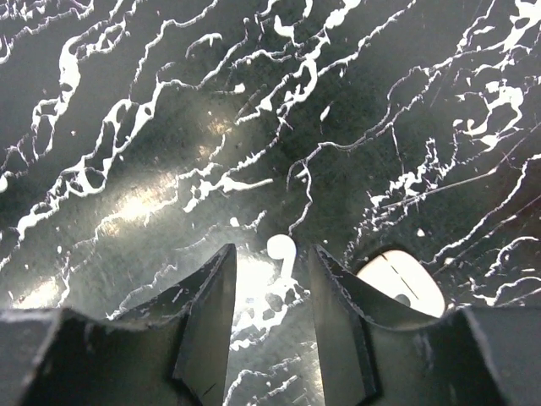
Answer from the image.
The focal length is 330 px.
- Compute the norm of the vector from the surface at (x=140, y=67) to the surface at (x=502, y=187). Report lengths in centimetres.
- About 25.6 cm.
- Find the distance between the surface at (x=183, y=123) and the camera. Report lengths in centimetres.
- About 22.7 cm.
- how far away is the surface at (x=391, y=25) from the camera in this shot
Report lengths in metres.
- About 0.212 m.
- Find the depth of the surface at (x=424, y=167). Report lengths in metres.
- About 0.217 m.
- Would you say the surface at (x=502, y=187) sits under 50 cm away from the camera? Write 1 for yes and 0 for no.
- 1
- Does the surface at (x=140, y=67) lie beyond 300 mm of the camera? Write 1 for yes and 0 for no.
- 0
